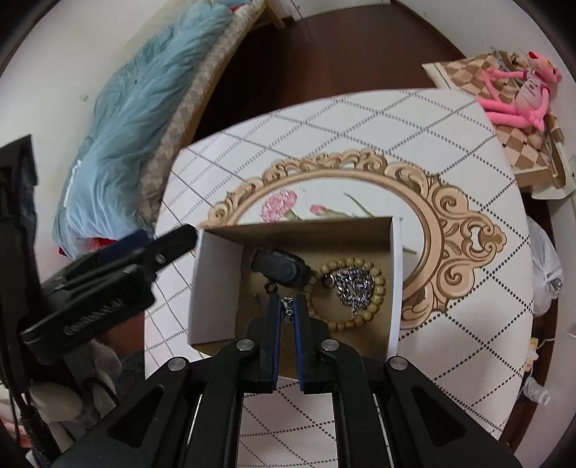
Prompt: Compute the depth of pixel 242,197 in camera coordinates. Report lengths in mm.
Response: 292 millimeters

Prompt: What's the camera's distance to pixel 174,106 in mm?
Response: 499 millimeters

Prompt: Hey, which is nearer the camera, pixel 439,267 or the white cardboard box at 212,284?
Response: pixel 439,267

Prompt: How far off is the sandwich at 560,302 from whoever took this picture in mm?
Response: I don't see any sandwich in this image.

